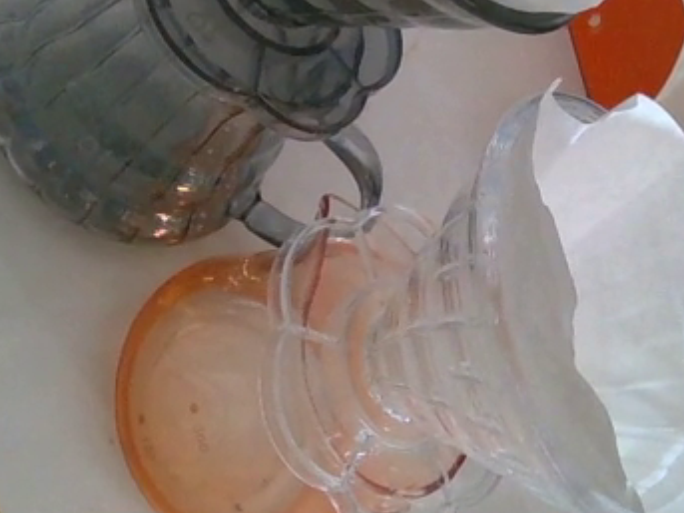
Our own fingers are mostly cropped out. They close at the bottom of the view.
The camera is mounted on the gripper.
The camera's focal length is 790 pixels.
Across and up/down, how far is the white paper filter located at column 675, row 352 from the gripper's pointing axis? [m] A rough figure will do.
To line the gripper up with the white paper filter located at column 675, row 352 in its own frame, it should move 0.08 m to the right and 0.05 m down.
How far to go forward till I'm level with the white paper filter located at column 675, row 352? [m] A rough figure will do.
Along the gripper's pointing direction, the white paper filter located at column 675, row 352 lies ahead of the fingertips by 0.10 m.
